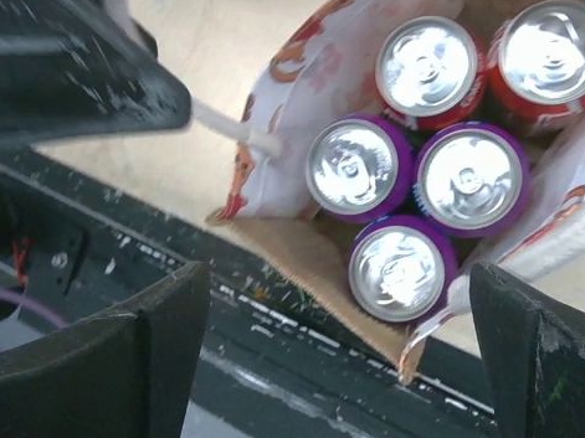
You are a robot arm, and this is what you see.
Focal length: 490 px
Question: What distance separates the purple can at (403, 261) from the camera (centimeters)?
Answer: Depth: 27.5 cm.

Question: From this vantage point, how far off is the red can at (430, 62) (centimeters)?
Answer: Depth: 26.5 cm.

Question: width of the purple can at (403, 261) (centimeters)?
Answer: My estimate is 6.2 cm.

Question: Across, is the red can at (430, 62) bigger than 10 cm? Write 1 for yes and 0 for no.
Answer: 0

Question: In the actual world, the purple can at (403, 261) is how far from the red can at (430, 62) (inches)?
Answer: It comes to 4.3 in.

